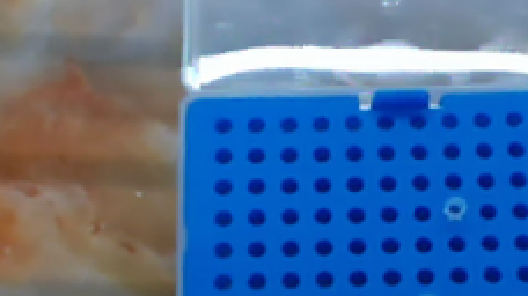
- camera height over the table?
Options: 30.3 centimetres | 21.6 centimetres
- 30.3 centimetres
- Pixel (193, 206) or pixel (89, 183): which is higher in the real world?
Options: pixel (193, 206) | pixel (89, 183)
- pixel (193, 206)
